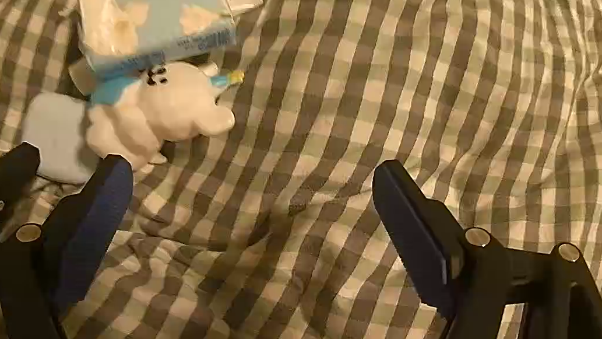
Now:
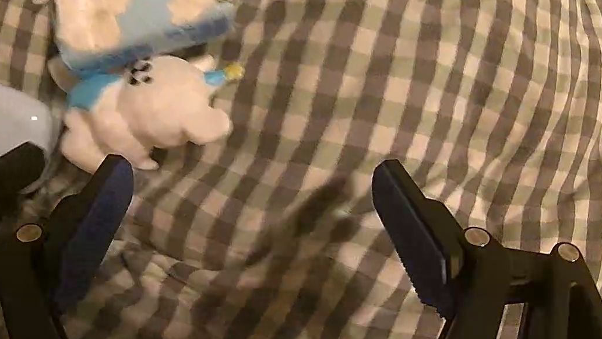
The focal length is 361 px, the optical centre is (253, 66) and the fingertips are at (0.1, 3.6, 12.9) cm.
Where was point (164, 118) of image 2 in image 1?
[177, 113]
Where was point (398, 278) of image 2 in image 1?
[380, 255]
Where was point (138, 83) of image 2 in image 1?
[155, 84]
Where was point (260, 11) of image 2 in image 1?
[256, 27]
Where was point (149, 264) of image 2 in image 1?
[156, 248]
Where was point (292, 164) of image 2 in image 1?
[285, 154]
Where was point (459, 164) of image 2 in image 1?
[432, 156]
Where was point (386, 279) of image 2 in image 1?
[370, 255]
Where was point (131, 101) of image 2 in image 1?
[149, 99]
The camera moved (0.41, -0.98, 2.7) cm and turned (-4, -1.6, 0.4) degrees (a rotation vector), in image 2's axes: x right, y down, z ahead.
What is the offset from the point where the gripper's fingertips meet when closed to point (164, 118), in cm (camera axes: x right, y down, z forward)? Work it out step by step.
Same point in image 1: (177, 113)
Lens distortion: small
With the camera's turn undone = (177, 113) rotated by (4, 1.6, -0.4) degrees = (188, 88)
Shift in y = 88 − 118 = -30 px
Pixels from centre = 88 − 66 = 22 px
Depth = (focal length × move down − pixels from centre × move ahead) ÷ shift = (361 × (-0.98) − 22 × 2.7) ÷ (-30) = (-353.78 − 59.4) ÷ (-30) = -413.18 ÷ (-30) = 13.8 cm
Right of the camera = (x − centre x) × depth ÷ focal length = (164 − 253) × 13.8 ÷ 361 = -3.4 cm
Down from the camera = (y − centre y) × depth ÷ focal length = (118 − 66) × 13.8 ÷ 361 = 2.0 cm
From the fingertips = (right, down, depth) − fingertips = (-3.4, 2.0, 13.8) − (0.1, 3.6, 12.9) = (-3.5, -1.6, 0.9) cm
Is that point where the fingertips would close? maybe
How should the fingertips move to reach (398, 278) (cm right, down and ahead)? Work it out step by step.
Same point in image 1: (380, 255)
Lens distortion: too large to triangulate
Depth by eye ≈ 12.0 cm
Right of the camera ≈ 5.9 cm
Down from the camera ≈ 8.7 cm
From the fingertips = (right, down, depth) − fingertips = (5.9, 8.7, 12.0) − (0.1, 3.6, 12.9) = (5.8, 5.1, -0.9) cm
Is that point where the fingertips would close? no
